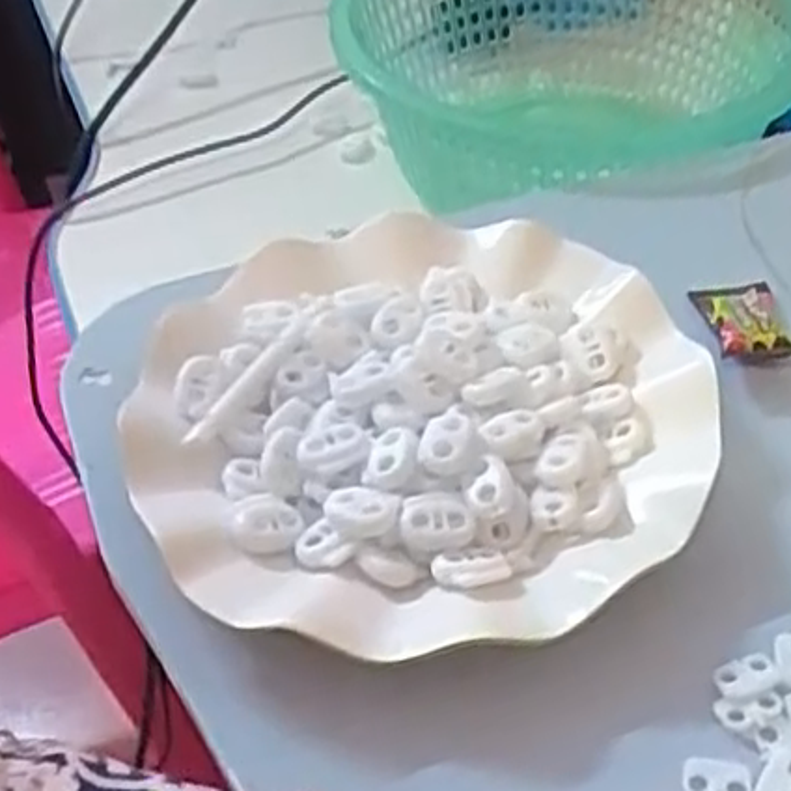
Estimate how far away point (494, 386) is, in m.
0.357
